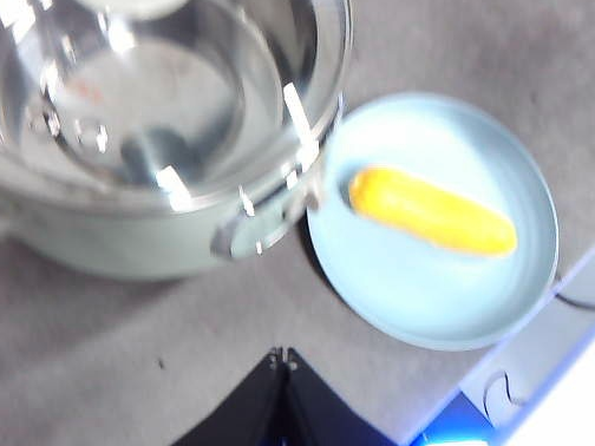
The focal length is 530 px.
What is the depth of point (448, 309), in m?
0.41
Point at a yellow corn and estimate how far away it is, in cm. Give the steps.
Location: (390, 197)
Endpoints: (352, 181), (515, 247)
Apparent span = √((515 − 352)² + (247 − 181)²) = 176 px
Physical span ≈ 13.5 cm
Distance = focal length × physical span / apparent span = 530 × 13.5 / 176 = 40.7 cm
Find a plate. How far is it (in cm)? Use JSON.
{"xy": [435, 297], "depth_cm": 41.1}
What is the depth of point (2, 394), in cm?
35.3
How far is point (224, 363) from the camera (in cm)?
38.0
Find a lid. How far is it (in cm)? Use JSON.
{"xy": [117, 92], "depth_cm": 39.1}
